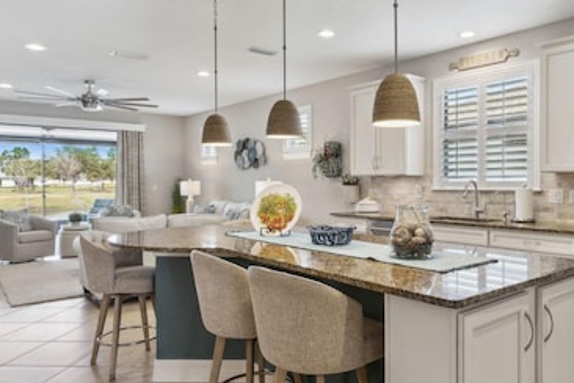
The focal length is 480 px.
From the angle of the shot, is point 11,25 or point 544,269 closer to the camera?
point 544,269

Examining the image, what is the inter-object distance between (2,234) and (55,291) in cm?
270

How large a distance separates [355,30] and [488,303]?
342 cm

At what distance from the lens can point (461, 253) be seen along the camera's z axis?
2279 mm

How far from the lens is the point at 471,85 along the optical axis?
14.9 feet

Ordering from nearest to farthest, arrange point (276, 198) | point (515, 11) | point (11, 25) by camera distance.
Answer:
1. point (276, 198)
2. point (515, 11)
3. point (11, 25)

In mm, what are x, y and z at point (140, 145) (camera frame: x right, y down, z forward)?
(-2861, -928, 10121)

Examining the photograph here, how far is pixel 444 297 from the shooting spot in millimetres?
1438

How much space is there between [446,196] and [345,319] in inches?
136

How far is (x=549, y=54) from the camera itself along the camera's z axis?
3.67m

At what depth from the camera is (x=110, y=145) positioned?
10.2m

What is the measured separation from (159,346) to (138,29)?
9.51 ft

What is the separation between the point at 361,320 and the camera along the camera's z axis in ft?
5.99

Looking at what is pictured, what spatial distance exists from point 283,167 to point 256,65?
81.4 inches

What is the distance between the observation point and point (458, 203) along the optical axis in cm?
475

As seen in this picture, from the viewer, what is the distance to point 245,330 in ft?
7.60

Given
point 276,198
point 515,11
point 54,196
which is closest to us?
point 276,198

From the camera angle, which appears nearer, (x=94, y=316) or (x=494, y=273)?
(x=494, y=273)

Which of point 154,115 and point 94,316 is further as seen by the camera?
point 154,115

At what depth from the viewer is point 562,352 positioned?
1872 mm

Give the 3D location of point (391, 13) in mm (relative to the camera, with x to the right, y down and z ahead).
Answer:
(871, -1469, 3882)

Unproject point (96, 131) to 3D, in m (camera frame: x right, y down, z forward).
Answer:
(-3.61, -1.17, 9.90)

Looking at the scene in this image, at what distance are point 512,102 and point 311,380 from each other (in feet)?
10.0
